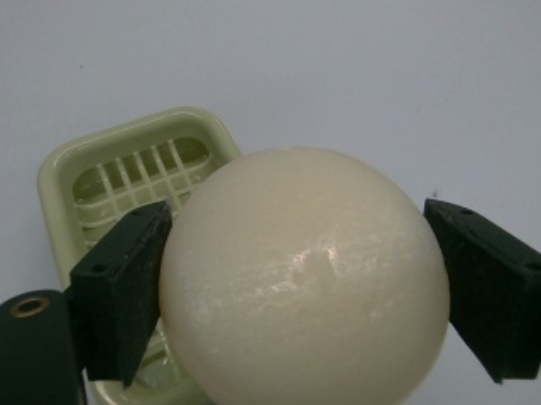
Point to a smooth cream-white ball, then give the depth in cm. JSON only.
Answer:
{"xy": [303, 279], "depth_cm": 7.0}

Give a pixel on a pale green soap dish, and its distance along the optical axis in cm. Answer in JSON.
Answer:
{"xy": [129, 169], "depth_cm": 17.7}

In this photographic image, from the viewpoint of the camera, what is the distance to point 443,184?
0.682 feet

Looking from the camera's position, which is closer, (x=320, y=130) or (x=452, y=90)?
(x=320, y=130)

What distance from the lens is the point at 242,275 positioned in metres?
0.07

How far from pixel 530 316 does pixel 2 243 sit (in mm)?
201

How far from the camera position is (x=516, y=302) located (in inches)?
2.69

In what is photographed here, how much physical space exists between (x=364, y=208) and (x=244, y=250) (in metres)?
0.03

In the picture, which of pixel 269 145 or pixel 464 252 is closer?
pixel 464 252

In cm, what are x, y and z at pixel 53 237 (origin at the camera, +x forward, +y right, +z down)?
(14.0, -8.5, 1.4)

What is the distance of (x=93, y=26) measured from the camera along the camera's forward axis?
244 millimetres

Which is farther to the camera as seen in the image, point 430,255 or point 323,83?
point 323,83

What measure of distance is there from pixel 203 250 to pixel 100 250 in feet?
0.07

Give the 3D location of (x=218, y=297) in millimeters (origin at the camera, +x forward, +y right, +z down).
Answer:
(71, -10, 19)

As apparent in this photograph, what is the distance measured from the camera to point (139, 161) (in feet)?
0.58

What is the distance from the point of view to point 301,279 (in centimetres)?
7.0

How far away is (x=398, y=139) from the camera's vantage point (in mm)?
220

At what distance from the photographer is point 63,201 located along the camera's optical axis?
150 millimetres

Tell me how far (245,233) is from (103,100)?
7.13 inches
